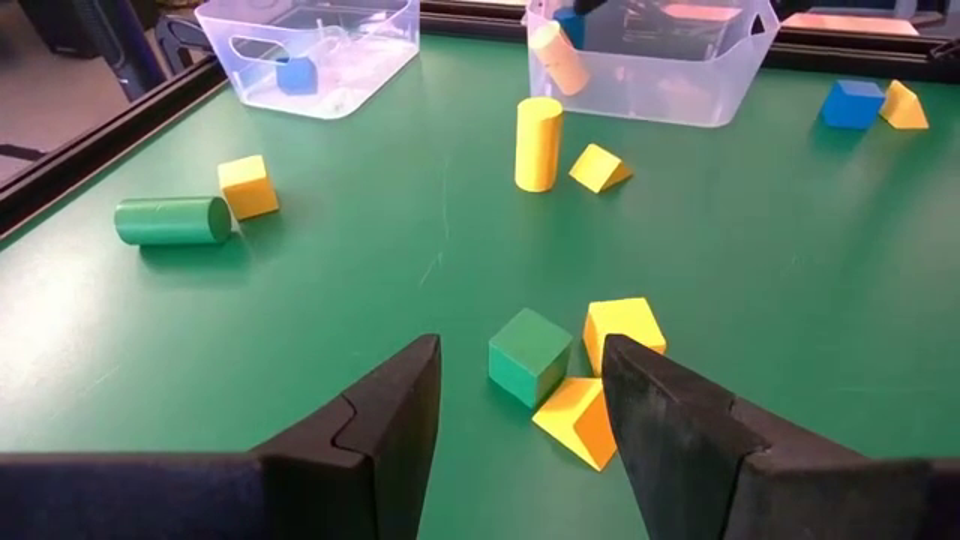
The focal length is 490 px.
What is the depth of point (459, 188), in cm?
36.7
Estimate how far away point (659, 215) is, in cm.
34.1
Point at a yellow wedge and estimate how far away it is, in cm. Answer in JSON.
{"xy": [578, 423], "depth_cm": 21.5}
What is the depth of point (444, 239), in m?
0.33
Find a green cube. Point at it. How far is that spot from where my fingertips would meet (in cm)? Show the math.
Where the fingertips would meet: pixel (528, 360), depth ≈ 11.0 cm
Green cube: pixel (528, 356), depth ≈ 22.5 cm
Forward = object depth - fingertip depth = 22.5 - 11.0 = 11.5 cm
Right of the fingertips ≈ 1.1 cm
Down from the fingertips ≈ 1.8 cm
Straight-line distance = √(forward² + right² + down²) = √(11.5² + 1.1² + 1.8²) = 11.7 cm
